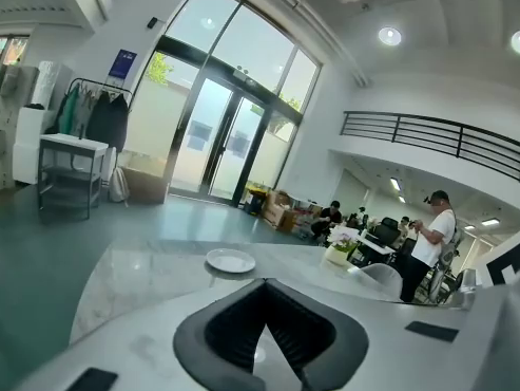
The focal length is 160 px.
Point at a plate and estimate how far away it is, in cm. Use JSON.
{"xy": [231, 261], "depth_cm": 52.8}
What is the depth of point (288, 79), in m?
3.193
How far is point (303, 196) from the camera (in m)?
4.292
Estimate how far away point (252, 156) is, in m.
3.388
